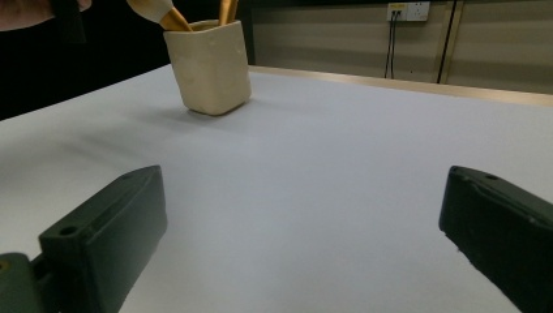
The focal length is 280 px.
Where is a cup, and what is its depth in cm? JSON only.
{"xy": [208, 56], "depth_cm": 33.6}
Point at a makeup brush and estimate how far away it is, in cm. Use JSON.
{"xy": [170, 21], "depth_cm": 34.5}
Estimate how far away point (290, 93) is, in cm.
43.0
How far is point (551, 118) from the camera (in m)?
0.293
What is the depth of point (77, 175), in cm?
29.4
